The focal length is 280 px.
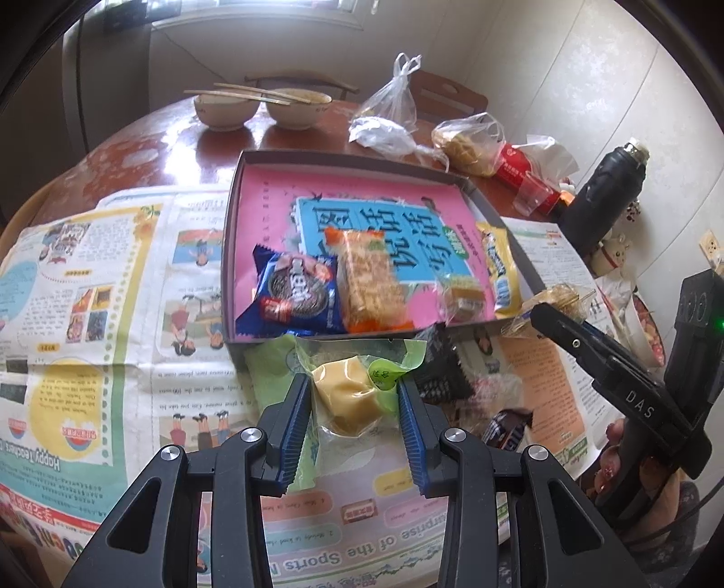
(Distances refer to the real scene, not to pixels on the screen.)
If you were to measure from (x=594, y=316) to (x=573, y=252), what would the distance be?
0.487 ft

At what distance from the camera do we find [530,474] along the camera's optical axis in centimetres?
5.6

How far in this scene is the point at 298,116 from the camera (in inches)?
14.19

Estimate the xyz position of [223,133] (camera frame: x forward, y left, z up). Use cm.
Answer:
(34.6, 21.4, 28.4)

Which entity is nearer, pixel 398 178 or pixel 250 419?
pixel 250 419

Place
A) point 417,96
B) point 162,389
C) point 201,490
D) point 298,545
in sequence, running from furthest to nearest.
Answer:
point 417,96
point 162,389
point 298,545
point 201,490

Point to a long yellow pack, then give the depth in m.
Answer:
[497,267], 0.251 m

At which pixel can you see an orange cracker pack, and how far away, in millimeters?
(369, 283), 195 millimeters

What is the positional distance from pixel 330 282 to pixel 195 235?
0.14 meters

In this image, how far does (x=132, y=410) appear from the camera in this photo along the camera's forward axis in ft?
0.42

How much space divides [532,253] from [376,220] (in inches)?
10.73

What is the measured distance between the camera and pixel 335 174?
30.5 cm

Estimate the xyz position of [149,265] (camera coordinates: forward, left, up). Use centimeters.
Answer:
(18.9, 17.7, 3.8)

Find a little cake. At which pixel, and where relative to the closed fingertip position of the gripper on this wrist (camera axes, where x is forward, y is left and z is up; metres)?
(461, 296), offset (0.080, -0.084, 0.045)

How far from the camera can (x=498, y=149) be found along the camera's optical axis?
443 millimetres

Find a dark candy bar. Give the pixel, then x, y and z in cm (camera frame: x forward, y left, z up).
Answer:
(507,428), at (14.4, -9.3, -7.3)

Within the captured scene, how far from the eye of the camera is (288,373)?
5.22 inches

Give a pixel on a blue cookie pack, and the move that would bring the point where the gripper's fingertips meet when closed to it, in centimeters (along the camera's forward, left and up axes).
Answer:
(296,296), offset (4.1, 3.7, 4.3)

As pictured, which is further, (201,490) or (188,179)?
(188,179)

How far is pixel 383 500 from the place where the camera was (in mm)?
145

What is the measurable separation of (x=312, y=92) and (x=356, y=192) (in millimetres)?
301

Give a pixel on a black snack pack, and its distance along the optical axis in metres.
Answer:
(441,373), 0.160 metres

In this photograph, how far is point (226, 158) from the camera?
303 mm
